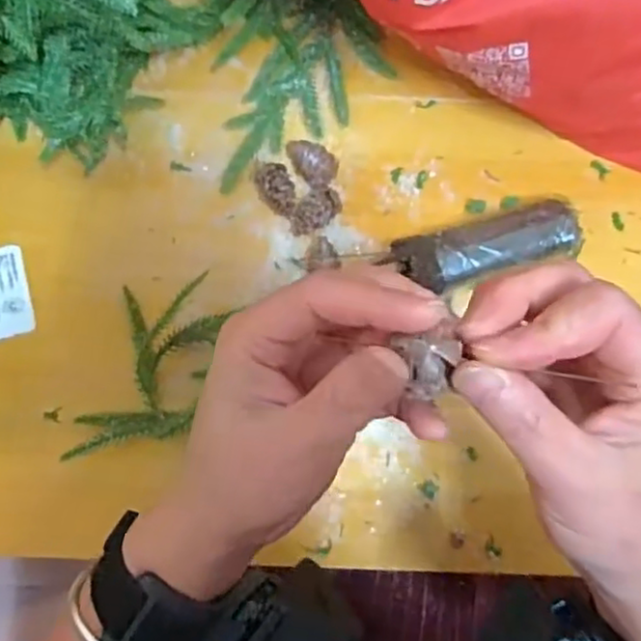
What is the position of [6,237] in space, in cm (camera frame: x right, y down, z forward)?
(-20.0, -5.3, 43.5)

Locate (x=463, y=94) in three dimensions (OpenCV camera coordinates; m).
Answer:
(0.095, -0.150, 0.452)

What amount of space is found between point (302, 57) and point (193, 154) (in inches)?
3.93

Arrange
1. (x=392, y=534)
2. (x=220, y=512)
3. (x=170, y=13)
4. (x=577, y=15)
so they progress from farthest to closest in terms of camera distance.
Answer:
(x=170, y=13) → (x=392, y=534) → (x=577, y=15) → (x=220, y=512)

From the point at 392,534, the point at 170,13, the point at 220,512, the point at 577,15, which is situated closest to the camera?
the point at 220,512

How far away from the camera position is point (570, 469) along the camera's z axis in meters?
0.205

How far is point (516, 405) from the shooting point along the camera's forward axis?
204 mm

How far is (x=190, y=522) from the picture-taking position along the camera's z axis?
0.795ft

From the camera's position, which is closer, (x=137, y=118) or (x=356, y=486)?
(x=356, y=486)

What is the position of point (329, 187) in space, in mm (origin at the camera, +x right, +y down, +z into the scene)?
(6, -83, 428)

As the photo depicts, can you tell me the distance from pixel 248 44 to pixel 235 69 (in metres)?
0.020

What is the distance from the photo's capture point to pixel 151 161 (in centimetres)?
44.6

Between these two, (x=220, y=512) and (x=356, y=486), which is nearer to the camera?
(x=220, y=512)

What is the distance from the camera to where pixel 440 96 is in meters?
0.453

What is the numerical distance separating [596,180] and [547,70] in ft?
0.326

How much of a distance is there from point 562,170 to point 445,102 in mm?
88

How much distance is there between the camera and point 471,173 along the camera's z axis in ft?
1.454

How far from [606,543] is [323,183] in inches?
10.95

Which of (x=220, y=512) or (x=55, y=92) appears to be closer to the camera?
(x=220, y=512)

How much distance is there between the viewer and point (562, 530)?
0.219 m

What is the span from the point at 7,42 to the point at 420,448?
0.330 metres

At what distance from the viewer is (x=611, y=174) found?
443mm

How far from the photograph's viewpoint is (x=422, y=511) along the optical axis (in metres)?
0.396
